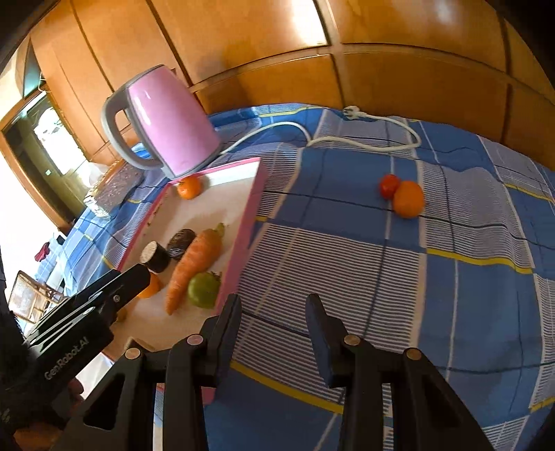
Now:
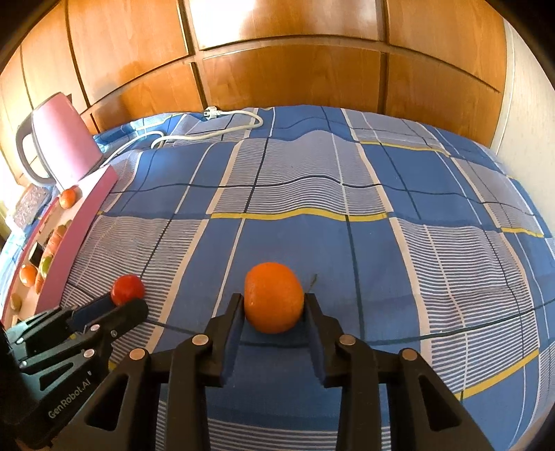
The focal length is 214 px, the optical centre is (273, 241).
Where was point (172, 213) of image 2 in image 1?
[383, 239]
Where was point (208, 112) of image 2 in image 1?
[350, 111]
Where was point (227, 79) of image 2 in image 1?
[372, 81]
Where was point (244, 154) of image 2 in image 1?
[428, 180]
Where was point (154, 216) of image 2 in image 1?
[360, 238]
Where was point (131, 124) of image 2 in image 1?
[252, 109]
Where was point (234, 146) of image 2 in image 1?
[417, 169]
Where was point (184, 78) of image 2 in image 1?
[321, 69]
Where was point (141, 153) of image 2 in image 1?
[299, 149]
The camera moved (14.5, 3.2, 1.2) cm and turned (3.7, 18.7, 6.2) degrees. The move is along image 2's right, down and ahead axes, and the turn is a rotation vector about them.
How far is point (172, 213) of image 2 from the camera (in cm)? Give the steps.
In image 1: (383, 239)
Lens distortion: too large to triangulate
Estimated depth: about 20.2 cm
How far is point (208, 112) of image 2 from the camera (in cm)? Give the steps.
In image 1: (350, 111)
Lens distortion: too large to triangulate
Estimated depth: about 38.5 cm
